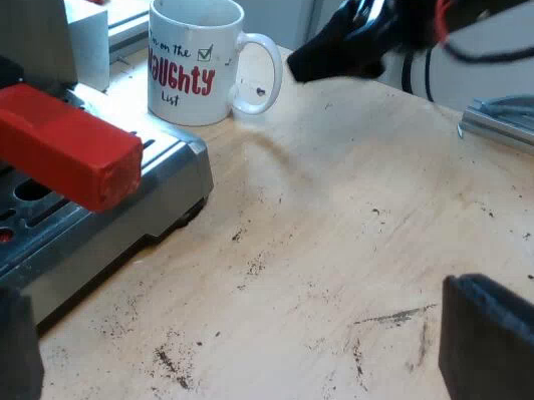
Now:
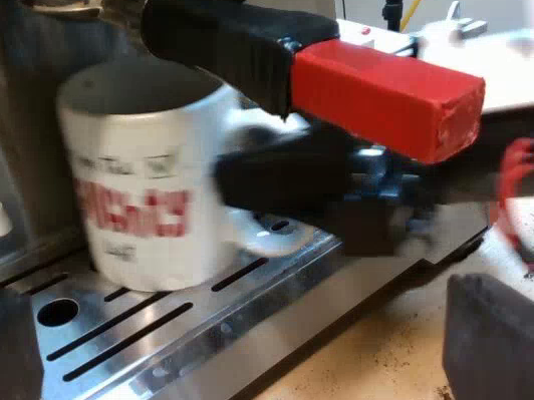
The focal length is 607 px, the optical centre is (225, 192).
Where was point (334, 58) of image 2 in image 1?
[13, 110]
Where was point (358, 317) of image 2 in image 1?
[90, 291]
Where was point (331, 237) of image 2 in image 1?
[58, 223]
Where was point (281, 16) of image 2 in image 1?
out of view
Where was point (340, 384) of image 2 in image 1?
[70, 358]
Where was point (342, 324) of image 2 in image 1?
[74, 300]
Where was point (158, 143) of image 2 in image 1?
out of view
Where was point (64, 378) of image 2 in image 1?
out of view
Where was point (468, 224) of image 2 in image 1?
[187, 196]
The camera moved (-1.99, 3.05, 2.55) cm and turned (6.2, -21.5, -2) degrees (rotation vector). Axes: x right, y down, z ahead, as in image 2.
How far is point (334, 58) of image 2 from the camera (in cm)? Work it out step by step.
Match in image 1: (13, 110)
Lens distortion: small
Corrected for the turn = (13, 110) rotated by (-6.2, 21.5, 2) degrees = (251, 177)
Shift in y = 177 - 58 = 119 px
Pixels from centre = 177 - 192 = -15 px
Depth = (focal length × move down - pixels from centre × move ahead) / shift = (607 × 3.05 - (-15) × 2.55) / 119 = (1851.35 - (-38.25)) / 119 = 1889.6 / 119 = 15.9 cm
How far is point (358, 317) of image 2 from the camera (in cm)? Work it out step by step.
Match in image 1: (90, 291)
Lens distortion: small
Corrected for the turn = (90, 291) rotated by (-6.2, 21.5, 2) degrees = (316, 358)
Shift in x = 316 - 358 = -42 px
Pixels from centre = 316 - 225 = 91 px
Depth = (focal length × move right - pixels from centre × move ahead) / shift = (607 × (-1.99) - 91 × 2.55) / (-42) = (-1207.93 - 232.05) / (-42) = -1439.98 / (-42) = 34.3 cm
